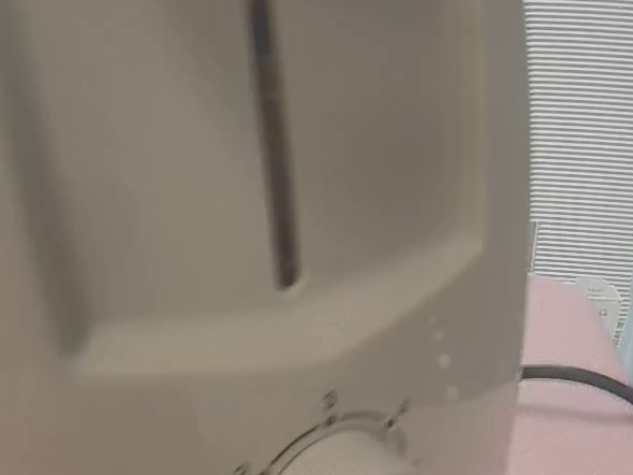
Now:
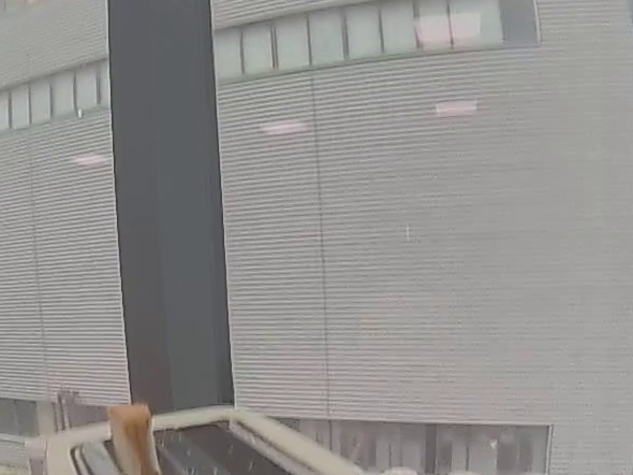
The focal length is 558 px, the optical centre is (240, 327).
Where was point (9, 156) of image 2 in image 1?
out of view
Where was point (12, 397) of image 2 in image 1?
out of view
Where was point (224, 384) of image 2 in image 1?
hidden
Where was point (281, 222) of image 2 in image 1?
out of view
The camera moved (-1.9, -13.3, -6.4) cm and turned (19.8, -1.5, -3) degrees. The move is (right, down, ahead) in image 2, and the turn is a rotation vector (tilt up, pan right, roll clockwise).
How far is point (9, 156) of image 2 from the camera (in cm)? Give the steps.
Match in image 1: out of view, so can't triangulate
Depth by eye: about 85.8 cm
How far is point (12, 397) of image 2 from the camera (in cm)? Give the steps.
Match in image 1: out of view, so can't triangulate
Depth by eye: about 91.3 cm
